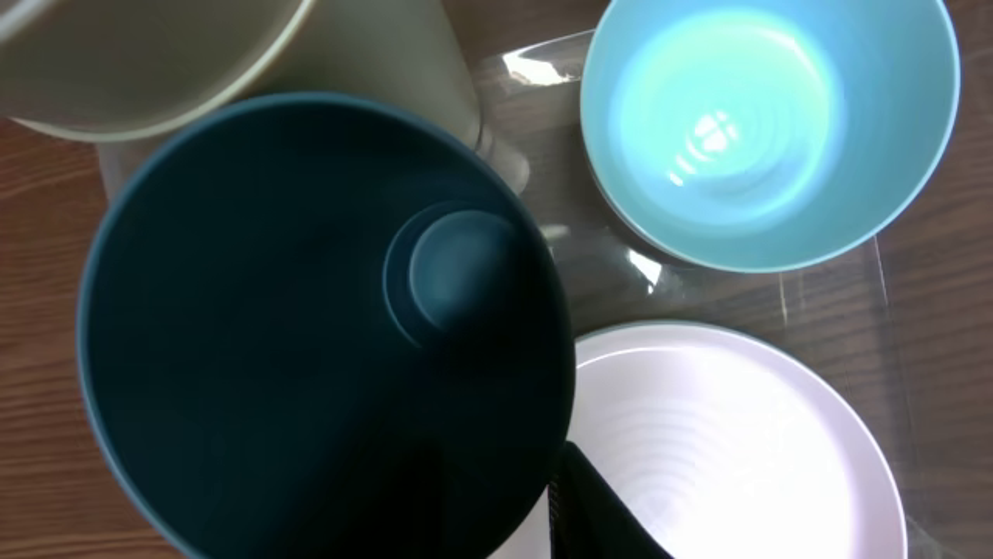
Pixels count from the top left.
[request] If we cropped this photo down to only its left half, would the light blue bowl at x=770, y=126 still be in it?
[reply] no
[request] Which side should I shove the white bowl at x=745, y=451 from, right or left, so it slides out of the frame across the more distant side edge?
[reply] right
